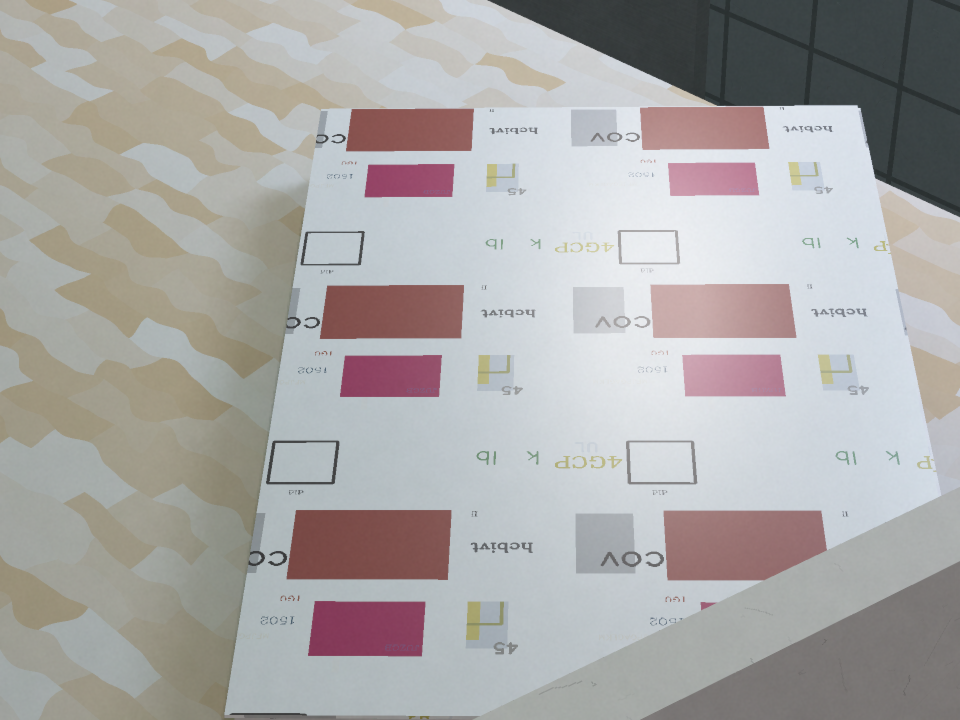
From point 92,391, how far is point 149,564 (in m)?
0.068

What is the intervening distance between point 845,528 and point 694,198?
13.2cm

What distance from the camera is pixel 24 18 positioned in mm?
690

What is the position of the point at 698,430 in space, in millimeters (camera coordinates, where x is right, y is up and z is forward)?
(52, -17, 490)

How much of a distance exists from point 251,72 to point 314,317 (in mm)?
159

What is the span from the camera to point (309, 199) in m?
0.568

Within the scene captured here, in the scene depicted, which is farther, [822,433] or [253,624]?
[822,433]

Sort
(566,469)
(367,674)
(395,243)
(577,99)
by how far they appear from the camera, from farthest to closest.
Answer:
1. (577,99)
2. (395,243)
3. (566,469)
4. (367,674)

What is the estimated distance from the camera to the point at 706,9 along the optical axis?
1789mm

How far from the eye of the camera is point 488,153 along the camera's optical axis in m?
0.583

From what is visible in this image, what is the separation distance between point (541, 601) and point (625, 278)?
11.8cm

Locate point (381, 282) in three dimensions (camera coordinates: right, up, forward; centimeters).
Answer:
(-2.6, 2.0, 53.8)

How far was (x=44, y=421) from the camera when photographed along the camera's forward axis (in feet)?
1.744

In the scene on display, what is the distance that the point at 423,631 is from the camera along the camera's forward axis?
0.443 m

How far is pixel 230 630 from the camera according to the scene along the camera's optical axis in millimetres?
474

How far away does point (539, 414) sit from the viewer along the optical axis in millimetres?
496

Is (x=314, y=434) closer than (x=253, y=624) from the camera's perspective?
No

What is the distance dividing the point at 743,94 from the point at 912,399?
61.6 cm

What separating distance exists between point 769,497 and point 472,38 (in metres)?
0.253

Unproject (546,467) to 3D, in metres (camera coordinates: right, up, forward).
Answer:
(0.016, -0.025, 0.482)

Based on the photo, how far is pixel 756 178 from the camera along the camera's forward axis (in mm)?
570

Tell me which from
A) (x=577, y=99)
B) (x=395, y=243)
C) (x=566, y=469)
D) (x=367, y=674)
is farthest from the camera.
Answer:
(x=577, y=99)
